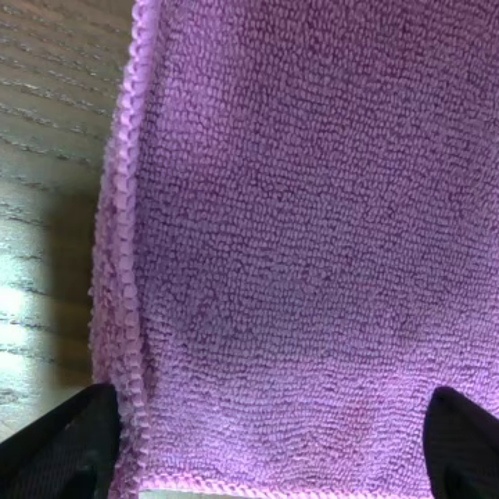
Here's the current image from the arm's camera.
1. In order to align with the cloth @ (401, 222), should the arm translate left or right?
right
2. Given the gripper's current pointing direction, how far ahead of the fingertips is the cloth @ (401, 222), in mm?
28 millimetres
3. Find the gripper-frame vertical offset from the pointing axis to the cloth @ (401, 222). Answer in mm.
up 31 millimetres
